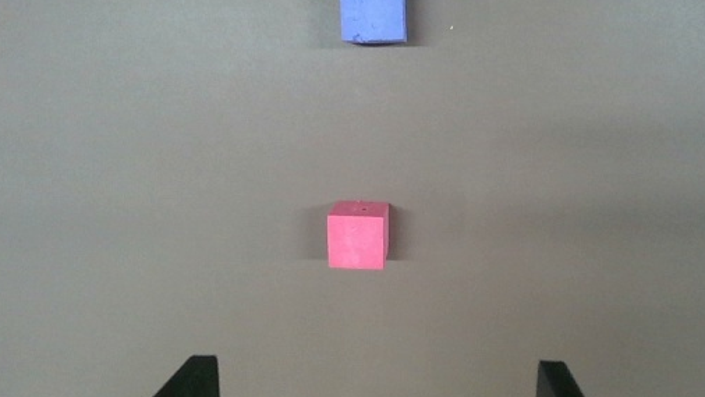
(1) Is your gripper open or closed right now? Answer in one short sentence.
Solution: My gripper is open, with its two fingers spread well apart.
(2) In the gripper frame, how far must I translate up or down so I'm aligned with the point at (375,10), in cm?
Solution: 20.1 cm up
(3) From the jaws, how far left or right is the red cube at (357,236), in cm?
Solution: 4.9 cm to the left
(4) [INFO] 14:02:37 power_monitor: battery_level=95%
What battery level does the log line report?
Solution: 95%
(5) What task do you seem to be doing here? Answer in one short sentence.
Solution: I seem to be getting ready to pick up or move a small block.
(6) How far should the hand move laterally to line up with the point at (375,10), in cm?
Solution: 2.6 cm to the left
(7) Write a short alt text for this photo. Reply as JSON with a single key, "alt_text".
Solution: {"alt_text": "A pink block and a partly visible blue block on a plain grey surface, with two dark gripper fingertips at the bottom edge."}
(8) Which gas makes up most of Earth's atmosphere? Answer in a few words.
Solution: Nitrogen
